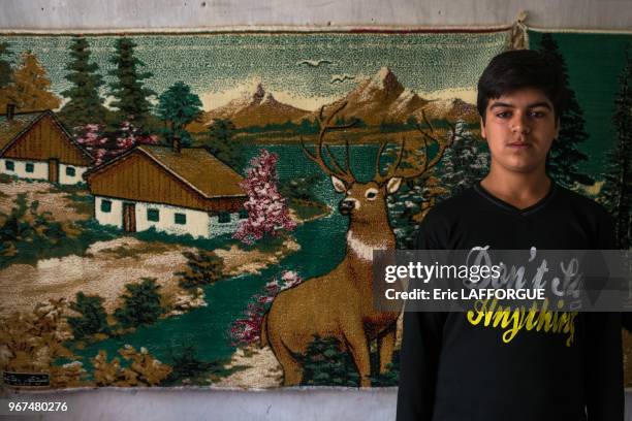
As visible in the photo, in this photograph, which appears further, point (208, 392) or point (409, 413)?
point (208, 392)

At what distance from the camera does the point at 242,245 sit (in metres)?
1.47

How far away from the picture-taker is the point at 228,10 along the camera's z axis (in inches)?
57.2

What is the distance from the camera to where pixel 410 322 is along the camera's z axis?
1013 mm

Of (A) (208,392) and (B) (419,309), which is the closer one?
(B) (419,309)

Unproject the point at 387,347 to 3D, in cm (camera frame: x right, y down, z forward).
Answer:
(19, 36, 146)

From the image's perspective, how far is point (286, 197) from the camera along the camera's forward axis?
1.46m

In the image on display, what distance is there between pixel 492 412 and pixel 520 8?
1034 millimetres

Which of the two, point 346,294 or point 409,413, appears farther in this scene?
point 346,294

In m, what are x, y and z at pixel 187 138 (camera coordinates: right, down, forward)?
(-0.34, -0.19, 1.46)

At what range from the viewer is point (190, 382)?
148cm

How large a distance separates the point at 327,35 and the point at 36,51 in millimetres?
767

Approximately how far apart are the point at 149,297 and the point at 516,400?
0.95 m

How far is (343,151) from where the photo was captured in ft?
4.75

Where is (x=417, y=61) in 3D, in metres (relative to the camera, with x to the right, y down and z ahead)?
(0.26, -0.39, 1.43)

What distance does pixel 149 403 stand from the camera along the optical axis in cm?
151

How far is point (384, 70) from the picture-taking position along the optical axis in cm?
143

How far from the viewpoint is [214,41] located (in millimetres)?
1441

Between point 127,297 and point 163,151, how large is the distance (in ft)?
1.32

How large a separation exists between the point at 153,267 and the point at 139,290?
70 millimetres

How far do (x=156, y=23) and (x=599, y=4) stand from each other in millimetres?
1169
